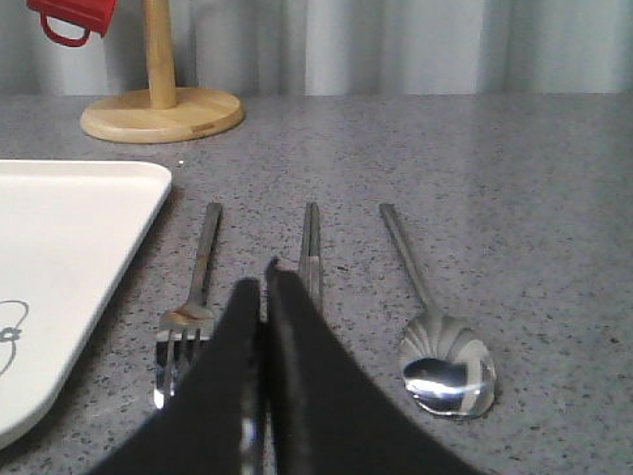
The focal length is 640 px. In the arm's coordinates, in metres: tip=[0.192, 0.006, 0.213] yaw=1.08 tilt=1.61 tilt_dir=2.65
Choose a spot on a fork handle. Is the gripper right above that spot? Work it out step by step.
Fork handle: pixel (215, 208)
Spot straight below the gripper: below the image
Gap right in the image ≈ -0.037 m
Gap up in the image ≈ 0.277 m
Image right, in the arm's axes = (cos(yaw), sin(yaw)) = (cos(1.08), sin(1.08)) = (0.471, 0.882)
Image up, in the arm's axes = (-sin(yaw), cos(yaw)) = (-0.882, 0.471)
Move = gap right × image right + gap up × image up = -0.037 × (0.471, 0.882) + 0.277 × (-0.882, 0.471) = (-0.262, 0.098) m
Target = tip + move = (0.192, 0.006) + (-0.262, 0.098) = (-0.070, 0.104) m
Length of the move = √((-0.262)² + 0.098²) = 0.280 m
Lined up (within 0.02 m)? 0.280 ≥ 0.02, so no
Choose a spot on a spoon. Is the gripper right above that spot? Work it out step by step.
Spoon: pixel (447, 365)
Spot straight below the gripper: below the image
Gap right in the image ≈ 0.066 m
Gap up in the image ≈ 0.116 m
Image right, in the arm's axes = (cos(yaw), sin(yaw)) = (cos(1.08), sin(1.08)) = (0.471, 0.882)
Image up, in the arm's axes = (-sin(yaw), cos(yaw)) = (-0.882, 0.471)
Move = gap right × image right + gap up × image up = 0.066 × (0.471, 0.882) + 0.116 × (-0.882, 0.471) = (-0.071, 0.113) m
Target = tip + move = (0.192, 0.006) + (-0.071, 0.113) = (0.121, 0.119) m
Length of the move = √((-0.071)² + 0.113²) = 0.133 m
Lined up (within 0.02 m)? 0.133 ≥ 0.02, so no
